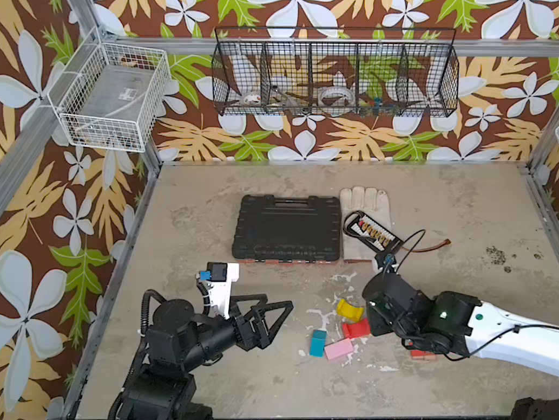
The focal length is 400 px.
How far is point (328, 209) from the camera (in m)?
1.054
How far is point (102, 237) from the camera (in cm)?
98.4
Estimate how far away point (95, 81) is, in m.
0.894
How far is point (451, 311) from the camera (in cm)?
56.5
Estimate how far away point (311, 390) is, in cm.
82.7
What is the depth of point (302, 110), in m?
0.959
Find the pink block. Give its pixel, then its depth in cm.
(341, 348), 86.7 cm
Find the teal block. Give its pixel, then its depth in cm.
(316, 348), 86.9 cm
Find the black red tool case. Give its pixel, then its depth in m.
(267, 229), 1.012 m
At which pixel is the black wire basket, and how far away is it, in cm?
(265, 70), 98.0 cm
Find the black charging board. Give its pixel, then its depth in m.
(387, 244), 1.013 m
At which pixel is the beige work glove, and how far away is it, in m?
(375, 202), 1.114 m
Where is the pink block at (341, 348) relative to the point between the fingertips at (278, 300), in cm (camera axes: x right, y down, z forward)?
12.1, 14.1, 15.0
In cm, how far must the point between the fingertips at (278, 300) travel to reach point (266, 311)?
8.3
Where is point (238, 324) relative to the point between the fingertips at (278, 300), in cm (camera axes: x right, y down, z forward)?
-5.2, 1.5, -9.3
